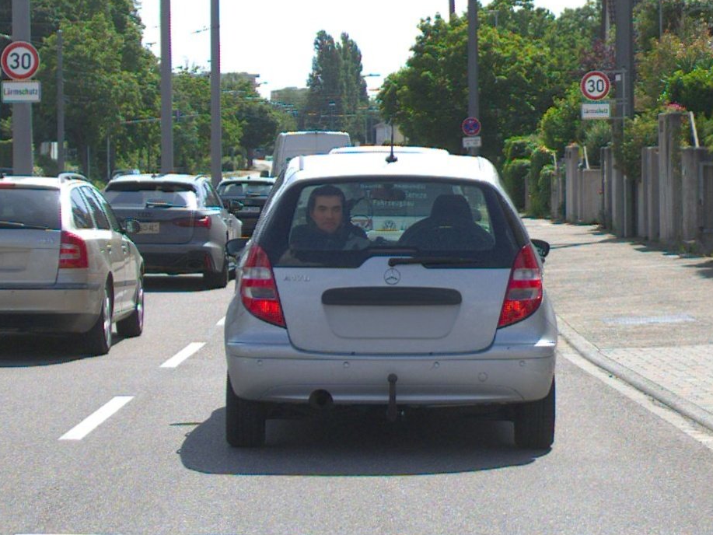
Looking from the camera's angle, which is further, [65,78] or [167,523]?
[65,78]

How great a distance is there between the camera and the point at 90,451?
1414 centimetres

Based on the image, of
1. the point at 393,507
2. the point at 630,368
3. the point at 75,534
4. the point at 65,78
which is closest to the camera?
the point at 75,534

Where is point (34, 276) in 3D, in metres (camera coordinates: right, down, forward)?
(-2.48, 0.07, 20.64)

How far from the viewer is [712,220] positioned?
1748 inches

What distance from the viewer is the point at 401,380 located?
1324 centimetres

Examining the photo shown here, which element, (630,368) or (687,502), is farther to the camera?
(630,368)

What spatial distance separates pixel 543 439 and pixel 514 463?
20cm

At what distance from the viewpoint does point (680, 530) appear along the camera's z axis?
11199 millimetres

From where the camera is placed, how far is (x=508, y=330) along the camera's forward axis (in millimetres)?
13323

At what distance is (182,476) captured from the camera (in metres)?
13.0

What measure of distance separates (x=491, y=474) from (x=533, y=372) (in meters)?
0.54

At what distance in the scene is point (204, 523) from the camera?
11411 mm

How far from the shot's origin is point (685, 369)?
1987 centimetres

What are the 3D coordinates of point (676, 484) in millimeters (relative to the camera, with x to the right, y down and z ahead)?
(1527, 1032, 12731)

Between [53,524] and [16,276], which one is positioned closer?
[53,524]

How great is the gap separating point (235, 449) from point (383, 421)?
1.30m

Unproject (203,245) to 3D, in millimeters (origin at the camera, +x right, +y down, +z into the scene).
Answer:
(-1936, -276, 33766)

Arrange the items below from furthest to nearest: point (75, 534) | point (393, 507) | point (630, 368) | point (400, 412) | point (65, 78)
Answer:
1. point (65, 78)
2. point (630, 368)
3. point (400, 412)
4. point (393, 507)
5. point (75, 534)

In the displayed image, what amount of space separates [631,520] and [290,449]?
307cm

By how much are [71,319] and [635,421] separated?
5.99m

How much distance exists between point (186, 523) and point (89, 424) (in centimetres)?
442

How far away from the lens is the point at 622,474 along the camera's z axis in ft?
43.6
